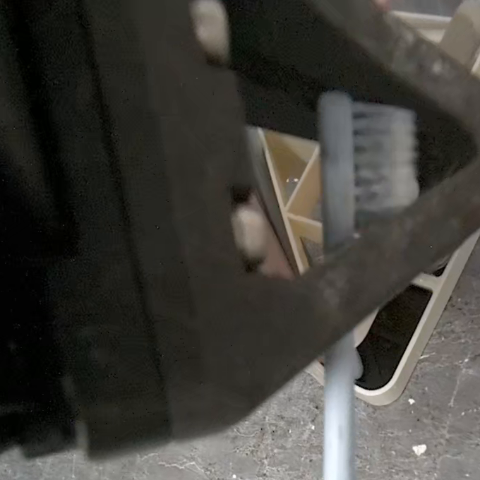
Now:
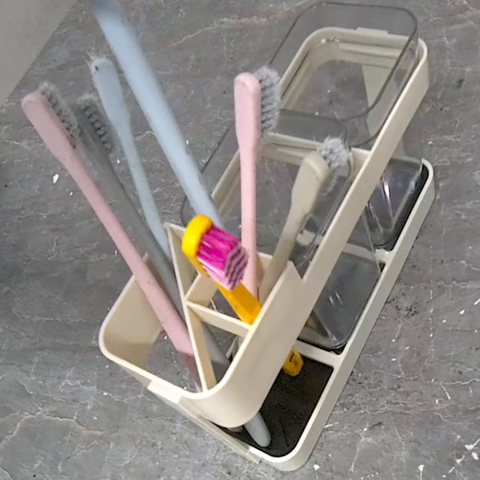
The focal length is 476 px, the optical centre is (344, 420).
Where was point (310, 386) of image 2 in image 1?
[404, 314]
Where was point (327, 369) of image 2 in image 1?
[425, 294]
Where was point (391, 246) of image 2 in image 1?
out of view
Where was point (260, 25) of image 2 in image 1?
out of view
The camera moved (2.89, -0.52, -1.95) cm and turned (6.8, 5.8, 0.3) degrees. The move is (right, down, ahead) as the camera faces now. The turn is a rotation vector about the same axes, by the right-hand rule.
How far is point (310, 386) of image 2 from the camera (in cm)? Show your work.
Match in image 1: (404, 314)
Lens distortion: small, but non-square pixels can throw off triangulation
Depth by eye ≈ 32.1 cm
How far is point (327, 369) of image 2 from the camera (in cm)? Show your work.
Match in image 1: (425, 294)
Lens distortion: small, but non-square pixels can throw off triangulation
Depth by eye ≈ 32.3 cm
